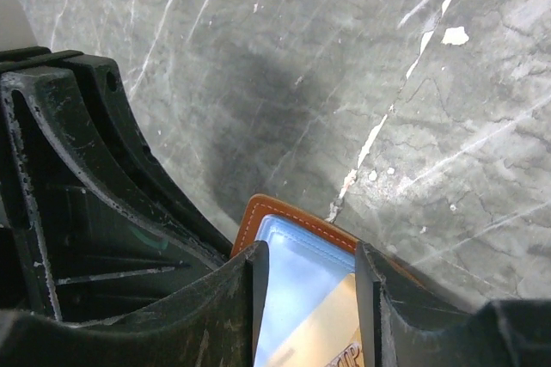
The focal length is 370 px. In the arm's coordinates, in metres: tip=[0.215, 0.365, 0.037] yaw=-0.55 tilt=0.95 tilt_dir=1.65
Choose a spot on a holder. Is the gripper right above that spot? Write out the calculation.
Holder: at (274, 211)
Where the gripper would land: (323, 246)
Offset right in the picture ~ -0.021 m
Offset up in the picture ~ 0.014 m
Picture right, in the arm's axes = (cos(yaw), sin(yaw)) = (cos(-0.55), sin(-0.55)) = (0.853, -0.523)
Picture up, in the arm's axes = (-sin(yaw), cos(yaw)) = (0.523, 0.853)
Move = offset right * picture right + offset up * picture up = -0.021 * (0.853, -0.523) + 0.014 * (0.523, 0.853) = (-0.011, 0.023) m
New position = tip + move = (0.215, 0.365) + (-0.011, 0.023) = (0.204, 0.388) m
Distance to move = sqrt((-0.011)**2 + 0.023**2) = 0.025 m
Lined up (within 0.02 m)? 0.025 >= 0.02, so no
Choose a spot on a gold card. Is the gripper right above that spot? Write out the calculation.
Gold card: at (320, 347)
Where the gripper would land: (323, 246)
Offset right in the picture ~ -0.003 m
Offset up in the picture ~ -0.048 m
Picture right, in the arm's axes = (cos(yaw), sin(yaw)) = (cos(-0.55), sin(-0.55)) = (0.853, -0.523)
Picture up, in the arm's axes = (-sin(yaw), cos(yaw)) = (0.523, 0.853)
Move = offset right * picture right + offset up * picture up = -0.003 * (0.853, -0.523) + (-0.048) * (0.523, 0.853) = (-0.028, -0.039) m
New position = tip + move = (0.215, 0.365) + (-0.028, -0.039) = (0.187, 0.326) m
Distance to move = sqrt((-0.028)**2 + (-0.039)**2) = 0.048 m
Lined up (within 0.02 m)? 0.048 >= 0.02, so no
